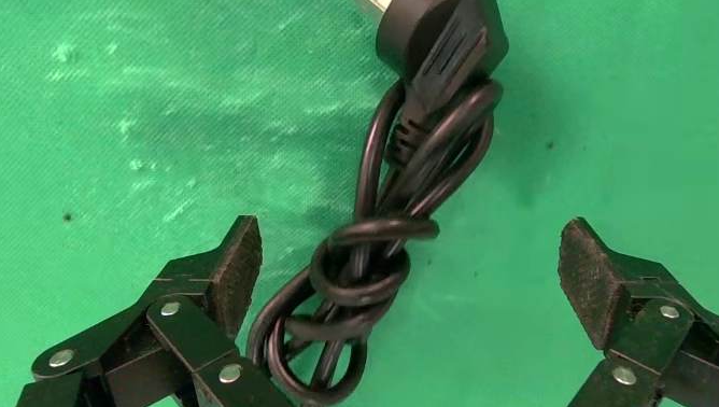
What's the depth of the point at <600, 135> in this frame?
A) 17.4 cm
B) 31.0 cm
A
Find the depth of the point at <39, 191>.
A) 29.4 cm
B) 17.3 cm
B
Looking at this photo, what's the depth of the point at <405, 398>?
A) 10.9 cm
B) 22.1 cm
B
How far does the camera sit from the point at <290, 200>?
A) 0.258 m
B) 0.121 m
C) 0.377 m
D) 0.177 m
D
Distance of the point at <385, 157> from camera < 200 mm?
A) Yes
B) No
A
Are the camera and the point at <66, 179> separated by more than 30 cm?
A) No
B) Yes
A
